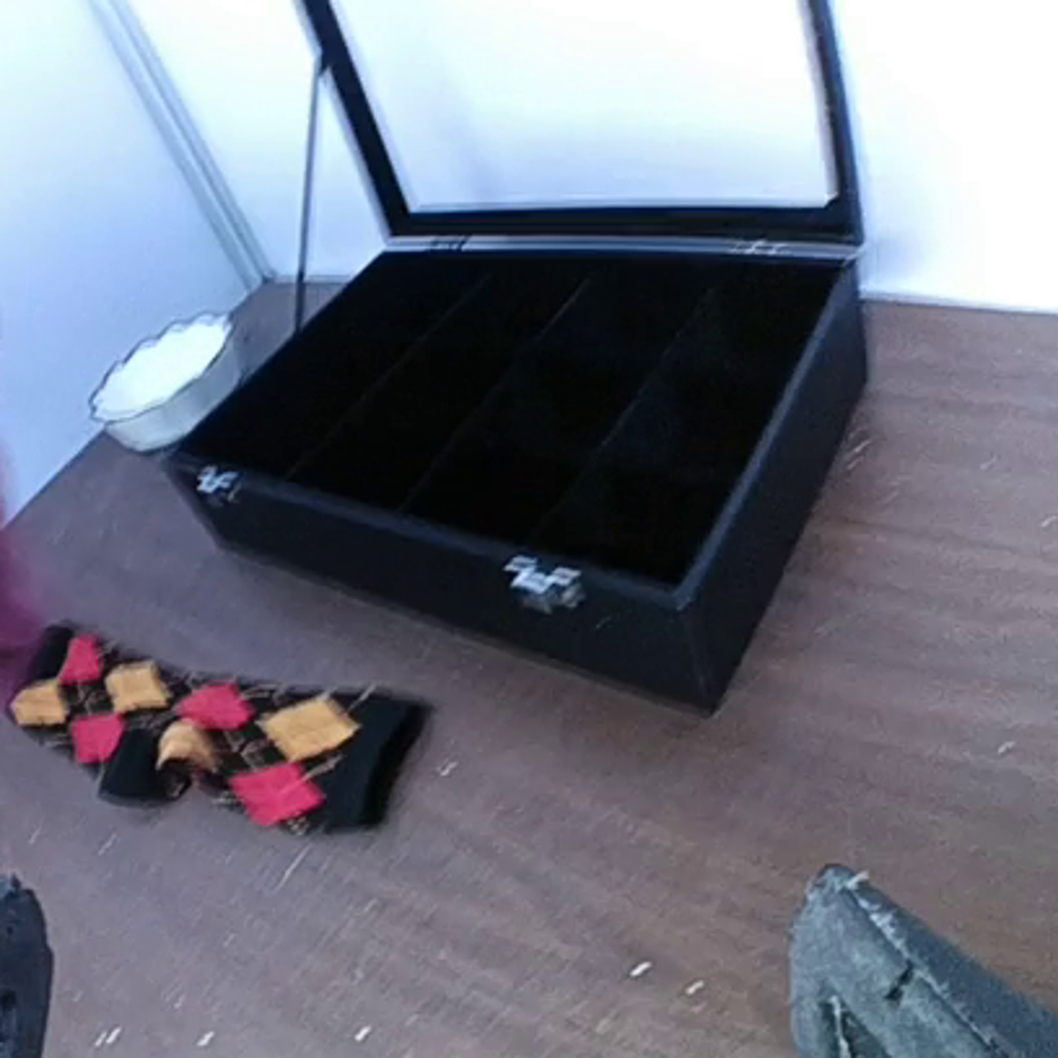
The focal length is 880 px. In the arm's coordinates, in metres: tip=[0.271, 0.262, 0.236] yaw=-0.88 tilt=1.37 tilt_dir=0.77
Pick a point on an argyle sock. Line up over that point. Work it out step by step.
Argyle sock: at (299, 758)
Spot straight below the gripper: below the image
Gap right in the image ≈ -0.145 m
Gap up in the image ≈ 0.204 m
Image right, in the arm's axes = (cos(yaw), sin(yaw)) = (cos(-0.88), sin(-0.88)) = (0.637, -0.771)
Image up, in the arm's axes = (-sin(yaw), cos(yaw)) = (0.771, 0.637)
Move = gap right × image right + gap up × image up = -0.145 × (0.637, -0.771) + 0.204 × (0.771, 0.637) = (0.065, 0.242) m
Target = tip + move = (0.271, 0.262) + (0.065, 0.242) = (0.336, 0.504) m
Length of the move = √(0.065² + 0.242²) = 0.251 m
Lined up before the move (within 0.02 m)? 0.251 ≥ 0.02, so no
